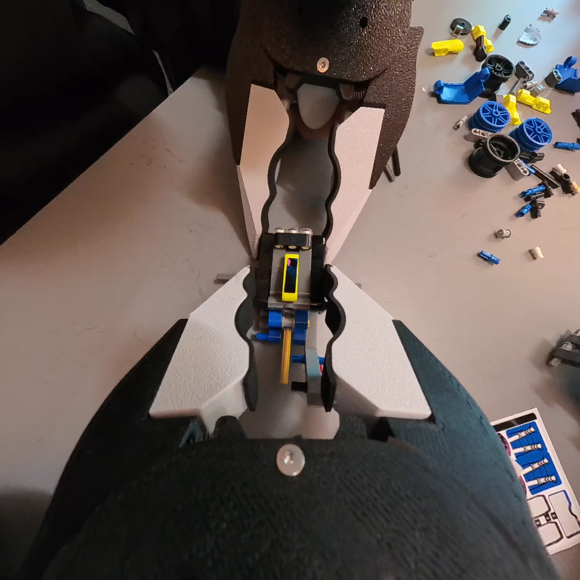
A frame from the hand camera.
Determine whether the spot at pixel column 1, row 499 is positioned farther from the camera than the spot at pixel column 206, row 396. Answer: yes
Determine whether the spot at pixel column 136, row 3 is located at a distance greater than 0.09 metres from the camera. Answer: yes
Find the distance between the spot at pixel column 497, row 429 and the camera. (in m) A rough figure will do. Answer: 0.17 metres
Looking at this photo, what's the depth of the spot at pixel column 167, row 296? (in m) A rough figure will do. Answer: 0.17 metres
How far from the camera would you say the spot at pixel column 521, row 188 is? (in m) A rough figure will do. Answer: 0.23 metres
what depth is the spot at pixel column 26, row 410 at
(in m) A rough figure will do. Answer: 0.15 metres
